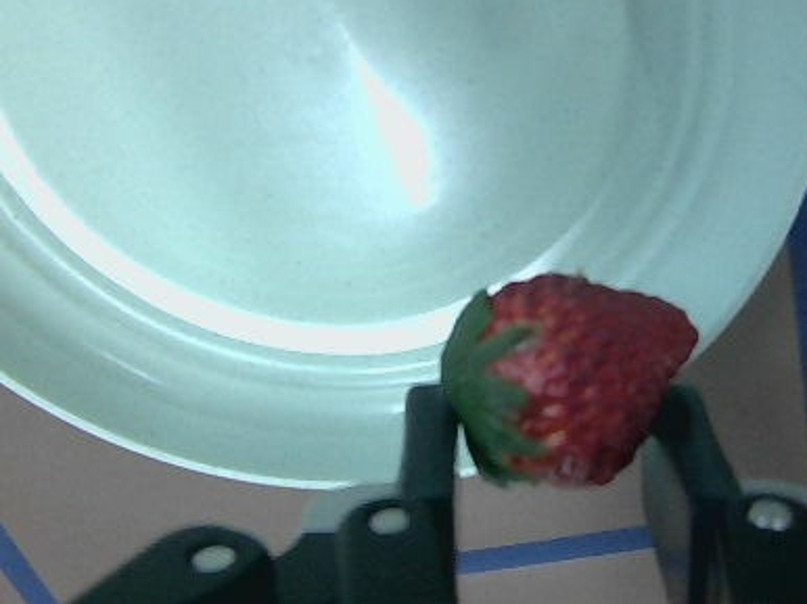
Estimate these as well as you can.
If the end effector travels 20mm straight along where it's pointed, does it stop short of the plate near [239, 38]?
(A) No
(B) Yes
(B)
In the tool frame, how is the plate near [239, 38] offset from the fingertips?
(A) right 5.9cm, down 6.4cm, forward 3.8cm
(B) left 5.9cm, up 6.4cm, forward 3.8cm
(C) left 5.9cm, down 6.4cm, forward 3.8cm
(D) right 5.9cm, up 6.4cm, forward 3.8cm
(B)
